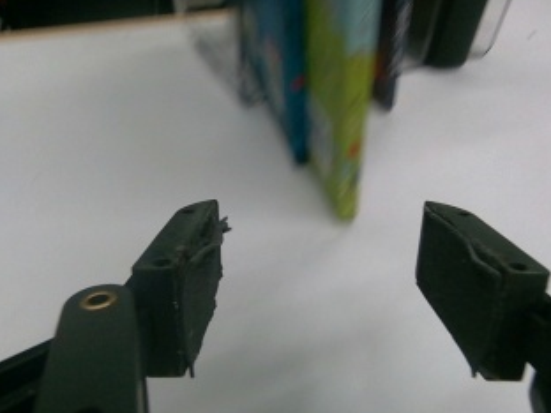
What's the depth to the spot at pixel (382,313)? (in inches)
~6.0 in
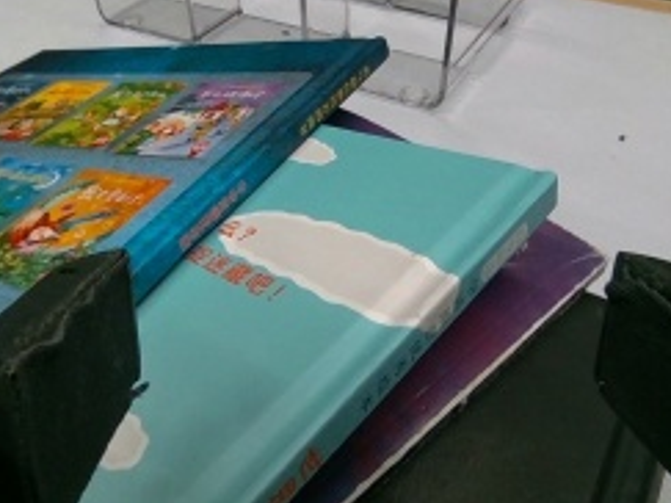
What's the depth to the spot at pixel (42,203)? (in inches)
~7.2 in
